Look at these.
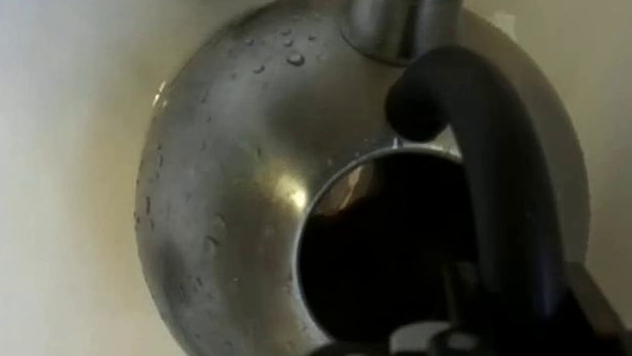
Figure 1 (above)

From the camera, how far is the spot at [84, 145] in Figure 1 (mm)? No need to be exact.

347

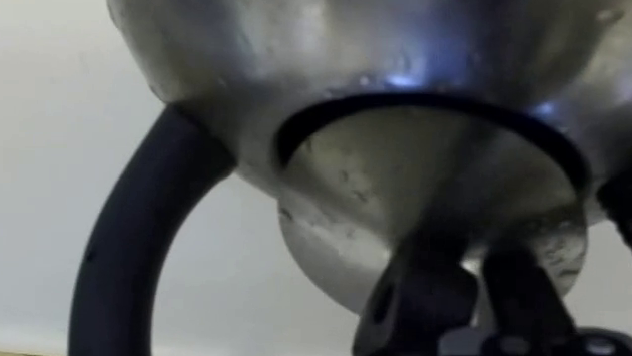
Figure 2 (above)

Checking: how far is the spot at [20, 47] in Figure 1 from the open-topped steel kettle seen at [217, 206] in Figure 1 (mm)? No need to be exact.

145

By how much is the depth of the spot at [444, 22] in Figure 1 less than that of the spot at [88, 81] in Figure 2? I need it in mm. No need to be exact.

123

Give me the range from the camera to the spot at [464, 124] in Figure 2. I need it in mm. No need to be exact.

129

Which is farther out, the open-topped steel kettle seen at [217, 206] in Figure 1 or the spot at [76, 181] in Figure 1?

spot at [76, 181] in Figure 1

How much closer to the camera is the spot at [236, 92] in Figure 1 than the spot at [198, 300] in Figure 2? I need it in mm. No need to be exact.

69

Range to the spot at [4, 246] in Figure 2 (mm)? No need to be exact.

349

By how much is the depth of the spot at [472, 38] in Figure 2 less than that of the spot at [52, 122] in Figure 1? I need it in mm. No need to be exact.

226

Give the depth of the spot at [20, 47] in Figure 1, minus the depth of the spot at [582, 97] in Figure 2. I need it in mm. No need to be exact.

214

